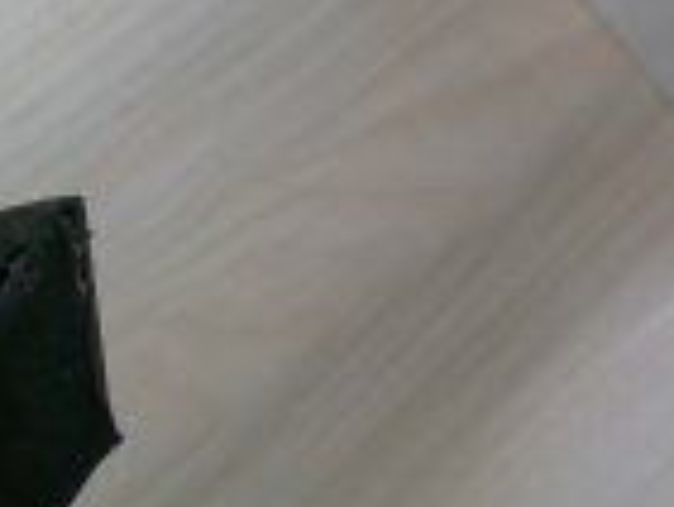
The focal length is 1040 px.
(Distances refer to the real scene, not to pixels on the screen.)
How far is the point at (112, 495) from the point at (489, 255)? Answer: Looks like 90 mm.
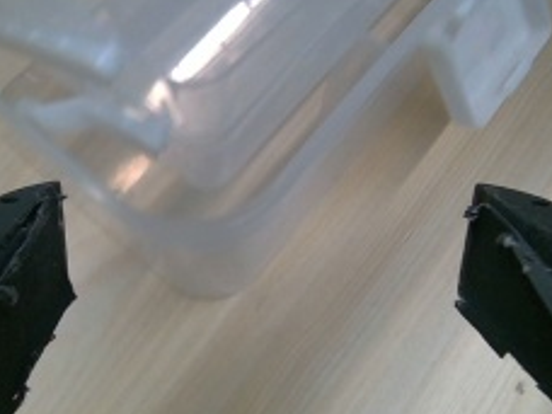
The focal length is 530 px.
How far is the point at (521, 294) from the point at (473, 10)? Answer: Looks like 141 mm.
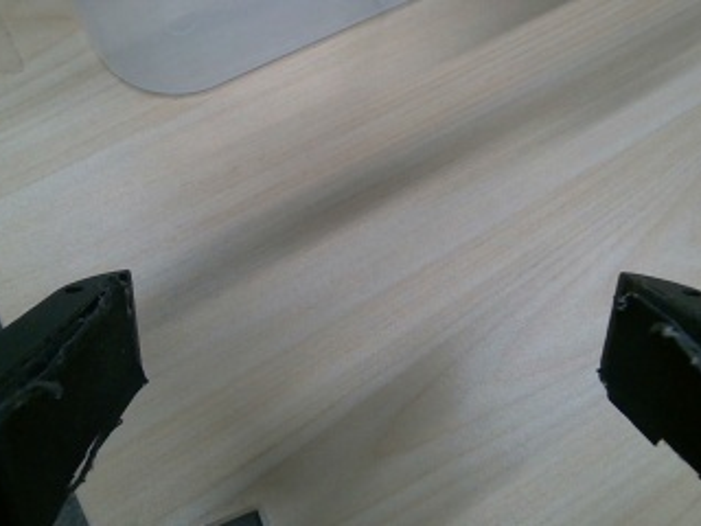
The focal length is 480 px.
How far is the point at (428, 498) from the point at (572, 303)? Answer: Looks like 72 mm.
